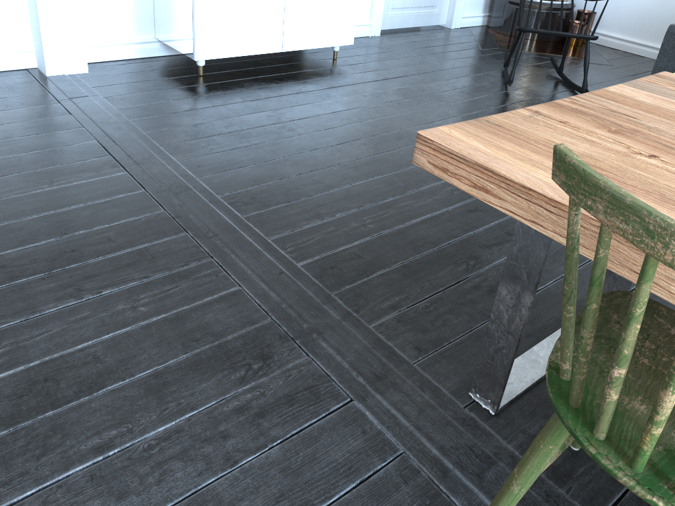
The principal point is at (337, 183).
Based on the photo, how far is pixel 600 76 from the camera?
440 cm

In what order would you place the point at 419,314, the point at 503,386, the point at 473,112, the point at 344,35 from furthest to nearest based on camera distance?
1. the point at 344,35
2. the point at 473,112
3. the point at 419,314
4. the point at 503,386

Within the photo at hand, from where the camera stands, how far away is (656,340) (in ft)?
3.32

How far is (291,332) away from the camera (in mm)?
1579

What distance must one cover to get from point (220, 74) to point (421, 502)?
2845 millimetres

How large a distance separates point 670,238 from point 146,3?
3542 mm

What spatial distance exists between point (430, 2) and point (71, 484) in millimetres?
4870

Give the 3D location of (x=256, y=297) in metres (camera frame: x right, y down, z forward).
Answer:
(-0.24, 0.33, 1.70)

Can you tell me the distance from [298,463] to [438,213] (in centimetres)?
123

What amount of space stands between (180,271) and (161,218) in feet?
1.07

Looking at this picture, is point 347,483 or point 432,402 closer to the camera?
point 347,483

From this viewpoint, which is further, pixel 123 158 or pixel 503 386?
pixel 123 158

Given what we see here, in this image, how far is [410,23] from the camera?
5.21 metres

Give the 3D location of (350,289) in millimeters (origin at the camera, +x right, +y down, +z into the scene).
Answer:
(39, 323, 1774)

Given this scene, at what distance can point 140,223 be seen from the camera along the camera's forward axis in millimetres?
1988

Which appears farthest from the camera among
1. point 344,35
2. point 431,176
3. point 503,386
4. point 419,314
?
point 344,35

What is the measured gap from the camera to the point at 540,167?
3.10 feet

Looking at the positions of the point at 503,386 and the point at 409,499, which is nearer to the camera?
the point at 409,499

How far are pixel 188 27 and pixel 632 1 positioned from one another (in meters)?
4.03

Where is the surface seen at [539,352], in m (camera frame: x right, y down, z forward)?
(0.55, 0.46, 1.59)

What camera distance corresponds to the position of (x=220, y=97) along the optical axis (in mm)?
3188

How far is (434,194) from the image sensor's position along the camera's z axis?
239 cm

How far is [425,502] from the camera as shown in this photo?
46.4 inches
